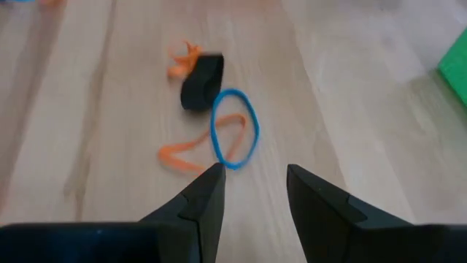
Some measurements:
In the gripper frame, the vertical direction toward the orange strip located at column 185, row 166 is down.
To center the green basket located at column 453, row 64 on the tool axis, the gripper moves 212 mm right and 36 mm up.
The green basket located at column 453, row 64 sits 265 mm from the gripper's fingertips.
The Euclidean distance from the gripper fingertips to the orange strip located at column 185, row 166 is 80 mm.
